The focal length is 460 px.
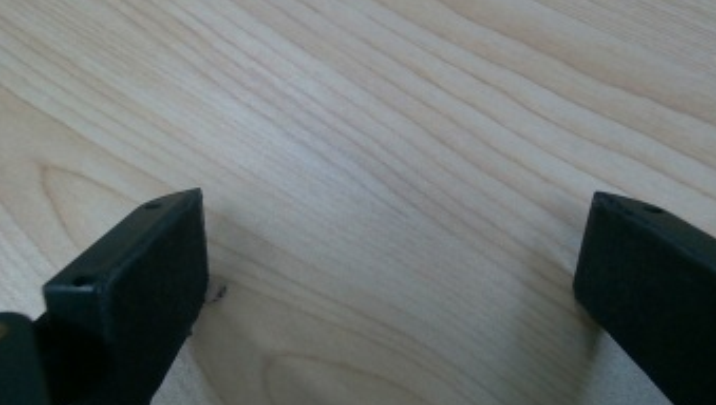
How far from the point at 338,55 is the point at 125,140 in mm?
63

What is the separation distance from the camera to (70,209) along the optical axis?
0.361ft

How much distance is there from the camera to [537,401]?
0.307ft

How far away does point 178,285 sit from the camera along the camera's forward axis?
0.078 metres

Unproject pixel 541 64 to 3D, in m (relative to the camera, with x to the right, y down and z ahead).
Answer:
(0.053, -0.040, 0.132)

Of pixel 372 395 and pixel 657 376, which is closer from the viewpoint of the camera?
pixel 657 376

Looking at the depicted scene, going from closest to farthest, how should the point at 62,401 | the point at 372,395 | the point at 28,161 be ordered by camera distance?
the point at 62,401
the point at 372,395
the point at 28,161

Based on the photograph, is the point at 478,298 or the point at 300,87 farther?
the point at 300,87

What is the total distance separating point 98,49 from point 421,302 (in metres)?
0.117

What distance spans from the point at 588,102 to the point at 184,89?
11.1 centimetres

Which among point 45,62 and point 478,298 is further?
point 45,62

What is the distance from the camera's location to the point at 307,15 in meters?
0.140

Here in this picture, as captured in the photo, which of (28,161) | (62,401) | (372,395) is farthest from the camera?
(28,161)

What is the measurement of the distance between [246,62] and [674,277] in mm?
113

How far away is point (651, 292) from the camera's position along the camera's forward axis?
7.3 centimetres

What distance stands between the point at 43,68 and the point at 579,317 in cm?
15.6

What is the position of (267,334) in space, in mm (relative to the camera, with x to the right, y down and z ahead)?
(-20, 28, 98)

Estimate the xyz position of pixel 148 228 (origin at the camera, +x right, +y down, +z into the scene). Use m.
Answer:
(-0.033, 0.004, 0.072)

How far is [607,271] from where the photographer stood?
0.082 meters

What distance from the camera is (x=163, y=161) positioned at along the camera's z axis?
0.116m

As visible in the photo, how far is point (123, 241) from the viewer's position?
0.224ft

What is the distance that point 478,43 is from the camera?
0.445ft

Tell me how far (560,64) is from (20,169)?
0.490ft
